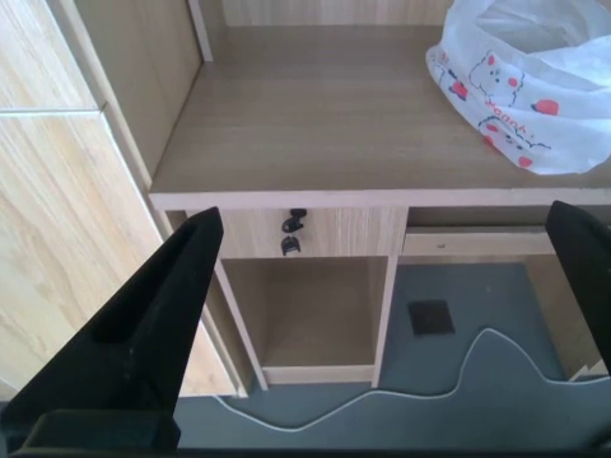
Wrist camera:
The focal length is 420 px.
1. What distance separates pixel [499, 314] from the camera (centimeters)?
About 105.8 centimeters
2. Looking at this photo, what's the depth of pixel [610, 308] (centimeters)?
About 9.1 centimeters
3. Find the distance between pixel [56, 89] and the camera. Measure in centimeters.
About 39.7 centimeters
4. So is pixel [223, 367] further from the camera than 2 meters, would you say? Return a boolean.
False
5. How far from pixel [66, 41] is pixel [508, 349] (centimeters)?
About 105.2 centimeters
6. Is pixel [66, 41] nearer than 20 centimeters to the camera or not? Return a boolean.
False
